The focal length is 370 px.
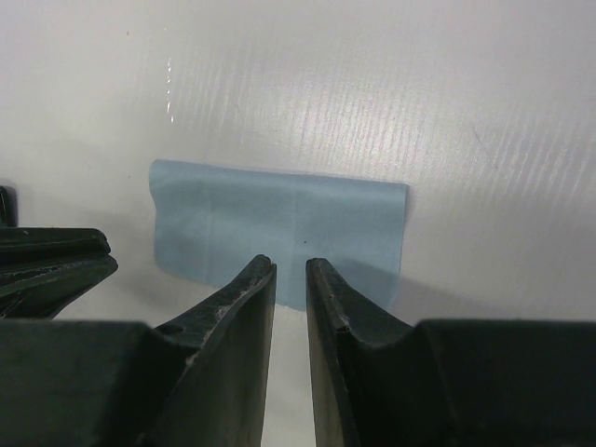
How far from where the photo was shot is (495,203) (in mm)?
147

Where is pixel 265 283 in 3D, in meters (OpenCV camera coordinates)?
(-0.009, 0.020, 0.114)

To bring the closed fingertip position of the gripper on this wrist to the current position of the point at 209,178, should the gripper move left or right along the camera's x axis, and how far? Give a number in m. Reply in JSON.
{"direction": "left", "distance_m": 0.043}

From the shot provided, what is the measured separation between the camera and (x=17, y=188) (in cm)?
26.3

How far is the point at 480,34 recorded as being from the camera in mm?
145

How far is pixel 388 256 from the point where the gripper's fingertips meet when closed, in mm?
47

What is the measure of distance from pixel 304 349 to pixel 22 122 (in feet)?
0.82

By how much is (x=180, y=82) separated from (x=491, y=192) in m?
0.17

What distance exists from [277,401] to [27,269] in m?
0.13

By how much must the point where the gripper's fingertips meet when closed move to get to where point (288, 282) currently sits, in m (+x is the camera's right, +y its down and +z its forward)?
(-0.001, 0.013, 0.035)

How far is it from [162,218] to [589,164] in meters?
0.20

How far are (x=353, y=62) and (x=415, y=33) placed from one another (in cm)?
2.8

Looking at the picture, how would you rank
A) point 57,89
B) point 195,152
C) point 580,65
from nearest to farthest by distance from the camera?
point 580,65 → point 195,152 → point 57,89

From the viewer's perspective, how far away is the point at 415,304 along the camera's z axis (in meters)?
0.16

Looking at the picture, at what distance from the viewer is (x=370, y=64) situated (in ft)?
0.53

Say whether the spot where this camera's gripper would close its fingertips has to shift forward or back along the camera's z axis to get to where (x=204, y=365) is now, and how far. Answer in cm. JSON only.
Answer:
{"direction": "back", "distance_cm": 10.3}

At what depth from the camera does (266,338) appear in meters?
0.12

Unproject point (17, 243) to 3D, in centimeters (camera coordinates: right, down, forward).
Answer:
(-10.9, 0.9, 14.2)

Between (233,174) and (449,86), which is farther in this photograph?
(233,174)

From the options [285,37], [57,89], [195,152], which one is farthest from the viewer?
[57,89]

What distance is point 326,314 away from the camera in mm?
86

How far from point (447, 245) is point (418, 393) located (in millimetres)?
136

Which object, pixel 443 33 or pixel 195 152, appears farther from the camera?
pixel 195 152

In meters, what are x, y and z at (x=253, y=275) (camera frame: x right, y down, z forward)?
(-0.014, 0.018, 0.118)

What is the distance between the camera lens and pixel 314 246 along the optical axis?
177 millimetres

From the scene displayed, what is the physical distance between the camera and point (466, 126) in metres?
0.15
